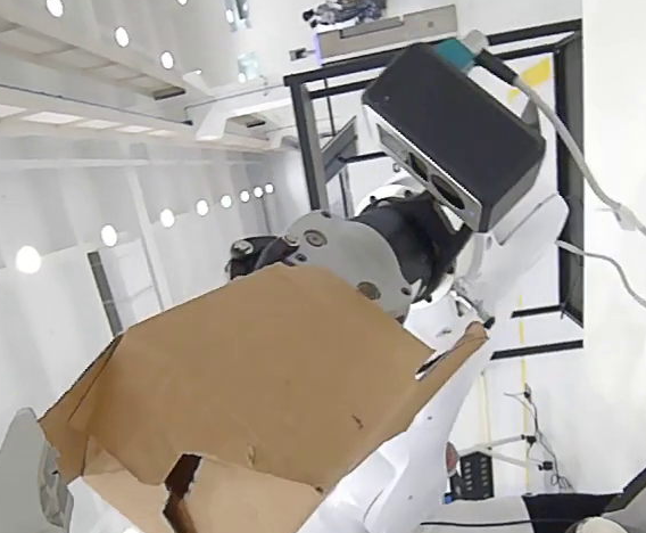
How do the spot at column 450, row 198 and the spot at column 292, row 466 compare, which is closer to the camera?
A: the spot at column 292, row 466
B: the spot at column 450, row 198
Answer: A
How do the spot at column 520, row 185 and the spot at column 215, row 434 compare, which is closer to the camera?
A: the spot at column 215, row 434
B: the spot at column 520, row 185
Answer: A
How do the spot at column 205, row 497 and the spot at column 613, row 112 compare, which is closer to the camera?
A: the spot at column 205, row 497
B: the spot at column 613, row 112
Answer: A
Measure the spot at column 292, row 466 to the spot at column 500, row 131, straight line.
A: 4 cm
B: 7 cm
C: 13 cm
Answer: C
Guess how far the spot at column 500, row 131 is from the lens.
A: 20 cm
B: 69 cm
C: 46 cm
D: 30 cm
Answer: A
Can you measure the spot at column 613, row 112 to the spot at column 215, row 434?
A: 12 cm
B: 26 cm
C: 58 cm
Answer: C
